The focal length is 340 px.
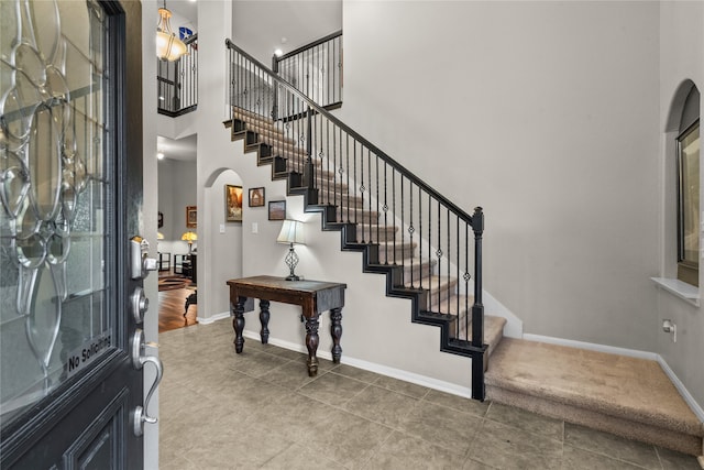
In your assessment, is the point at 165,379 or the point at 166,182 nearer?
the point at 165,379

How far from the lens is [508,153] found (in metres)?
3.55

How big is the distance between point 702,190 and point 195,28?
8.96 metres

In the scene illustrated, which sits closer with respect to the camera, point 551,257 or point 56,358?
point 56,358

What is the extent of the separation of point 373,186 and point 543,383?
285 cm

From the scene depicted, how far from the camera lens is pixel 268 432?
217 cm

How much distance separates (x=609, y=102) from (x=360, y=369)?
10.9ft

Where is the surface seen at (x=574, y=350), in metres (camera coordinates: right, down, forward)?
(2.06, 1.07, 3.15)

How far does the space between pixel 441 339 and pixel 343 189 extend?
243 centimetres

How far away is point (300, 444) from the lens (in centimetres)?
205

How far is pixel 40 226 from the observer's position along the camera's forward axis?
0.60m

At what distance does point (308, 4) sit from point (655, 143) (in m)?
5.40

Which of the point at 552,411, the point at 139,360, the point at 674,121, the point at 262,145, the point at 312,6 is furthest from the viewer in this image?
the point at 312,6

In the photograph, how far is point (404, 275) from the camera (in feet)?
10.6

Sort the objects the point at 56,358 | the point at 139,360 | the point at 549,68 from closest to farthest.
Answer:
the point at 56,358, the point at 139,360, the point at 549,68

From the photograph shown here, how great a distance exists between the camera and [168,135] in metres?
5.52

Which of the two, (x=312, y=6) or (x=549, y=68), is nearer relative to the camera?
(x=549, y=68)

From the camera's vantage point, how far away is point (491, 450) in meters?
1.99

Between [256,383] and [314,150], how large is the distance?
3.24 meters

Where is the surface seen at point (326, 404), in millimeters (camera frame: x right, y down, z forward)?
(-190, 1242, 2502)

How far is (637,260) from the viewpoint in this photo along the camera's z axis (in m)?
3.01

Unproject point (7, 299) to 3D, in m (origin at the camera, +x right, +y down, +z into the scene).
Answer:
(-0.52, 0.10, 0.52)

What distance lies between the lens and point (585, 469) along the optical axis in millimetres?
1840
